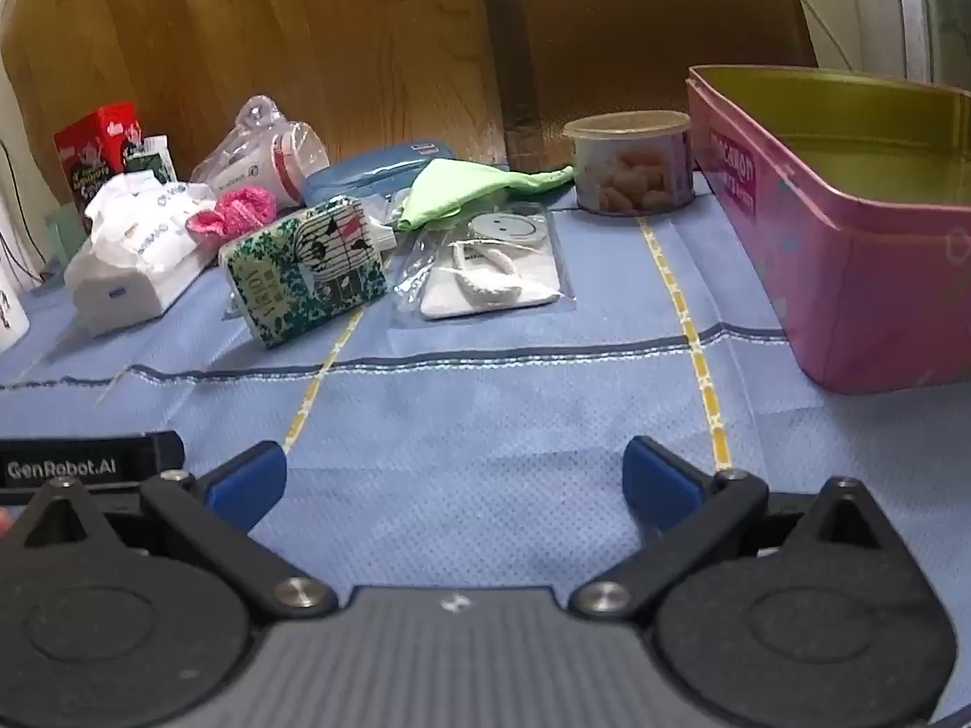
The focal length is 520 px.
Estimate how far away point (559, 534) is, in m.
0.125
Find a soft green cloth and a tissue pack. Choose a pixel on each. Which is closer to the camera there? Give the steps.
Soft green cloth: pixel (444, 185), depth ≈ 31.5 cm
Tissue pack: pixel (310, 266), depth ≈ 24.7 cm
Comparison: 24.7 < 31.5
Closer to the camera: tissue pack
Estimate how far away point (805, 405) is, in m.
0.135
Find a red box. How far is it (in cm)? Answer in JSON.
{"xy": [94, 148], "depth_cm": 46.1}
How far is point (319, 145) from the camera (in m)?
0.529
